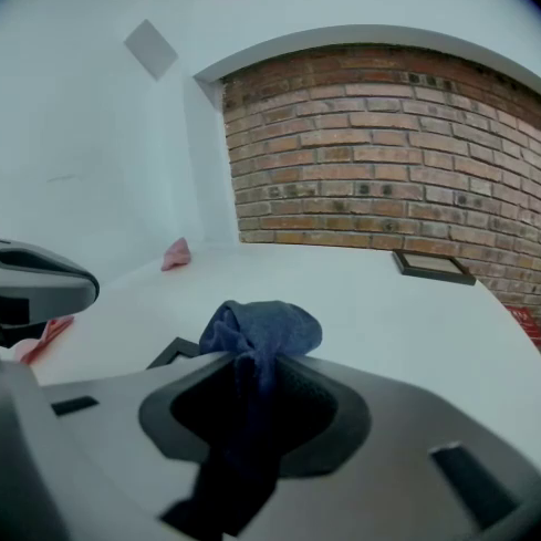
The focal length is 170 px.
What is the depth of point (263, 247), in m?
0.449
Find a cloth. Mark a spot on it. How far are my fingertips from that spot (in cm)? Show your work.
Where the fingertips would meet: pixel (245, 349), depth ≈ 10.7 cm
Cloth: pixel (177, 256), depth ≈ 40.1 cm
Ahead = object depth - fingertip depth = 40.1 - 10.7 = 29.4 cm
Right of the fingertips ≈ -19.2 cm
Down from the fingertips ≈ -9.1 cm
Distance = √(ahead² + right² + down²) = √(29.4² + (-19.2)² + (-9.1)²) = 36.3 cm
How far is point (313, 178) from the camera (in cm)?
52.0
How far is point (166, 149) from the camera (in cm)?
49.0
